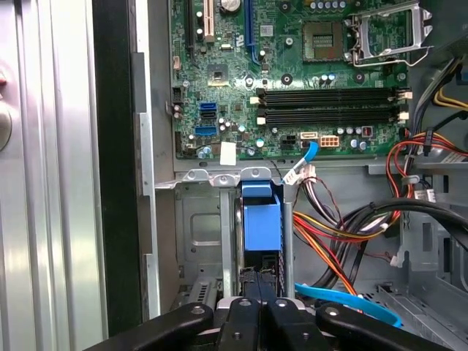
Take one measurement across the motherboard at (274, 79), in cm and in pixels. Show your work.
Physical span ≈ 24.3 cm
Edges: (172, 79), (406, 79)
Apparent span = 406 − 172 = 234 px
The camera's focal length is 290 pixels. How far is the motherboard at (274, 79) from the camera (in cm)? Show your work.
Depth = focal length × physical span ÷ apparent span = 290 × 24.3 ÷ 234 = 30.1 cm
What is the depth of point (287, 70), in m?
0.30
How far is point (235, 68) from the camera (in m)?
0.30
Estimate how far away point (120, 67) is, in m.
0.15
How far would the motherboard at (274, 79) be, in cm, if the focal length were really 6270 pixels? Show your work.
Depth = focal length × physical span ÷ apparent span = 6270 × 24.3 ÷ 234 = 651.1 cm
